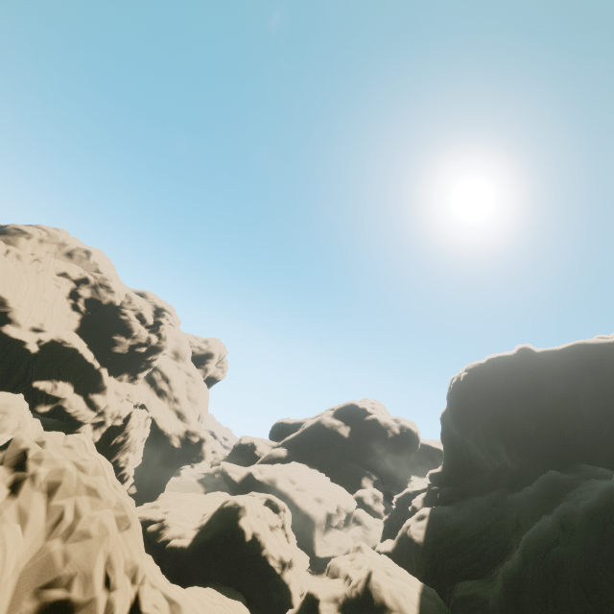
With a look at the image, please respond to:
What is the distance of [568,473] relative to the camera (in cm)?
3594

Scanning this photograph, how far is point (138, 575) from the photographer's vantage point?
12.4 metres

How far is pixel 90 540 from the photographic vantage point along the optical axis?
38.9 ft

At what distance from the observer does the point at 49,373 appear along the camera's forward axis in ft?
147

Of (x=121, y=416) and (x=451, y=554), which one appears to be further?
(x=121, y=416)

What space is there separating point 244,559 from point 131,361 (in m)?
37.0

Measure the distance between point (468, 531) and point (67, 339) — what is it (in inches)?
2468

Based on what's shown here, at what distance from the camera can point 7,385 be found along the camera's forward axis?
135 feet

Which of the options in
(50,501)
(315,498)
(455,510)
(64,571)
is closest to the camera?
(64,571)

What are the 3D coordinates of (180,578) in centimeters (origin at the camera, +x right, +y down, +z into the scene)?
(-1532, 3291, 3728)

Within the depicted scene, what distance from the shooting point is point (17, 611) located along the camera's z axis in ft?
31.8

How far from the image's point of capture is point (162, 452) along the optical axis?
70750 millimetres

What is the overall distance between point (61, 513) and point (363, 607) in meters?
30.9

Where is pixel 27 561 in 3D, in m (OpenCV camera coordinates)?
(-9.66, 8.80, 10.61)

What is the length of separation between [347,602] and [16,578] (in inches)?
1269

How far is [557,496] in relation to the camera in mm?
32281

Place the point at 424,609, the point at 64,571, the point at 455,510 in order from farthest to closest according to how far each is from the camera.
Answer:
1. the point at 455,510
2. the point at 424,609
3. the point at 64,571

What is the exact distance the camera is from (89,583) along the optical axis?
36.3 feet

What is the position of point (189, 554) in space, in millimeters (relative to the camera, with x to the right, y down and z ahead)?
(-14487, 30452, 37844)

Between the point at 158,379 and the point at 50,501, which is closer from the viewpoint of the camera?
the point at 50,501

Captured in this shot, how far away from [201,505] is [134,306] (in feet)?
125

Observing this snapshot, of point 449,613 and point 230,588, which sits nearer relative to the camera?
point 449,613

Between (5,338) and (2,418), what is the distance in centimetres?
1502
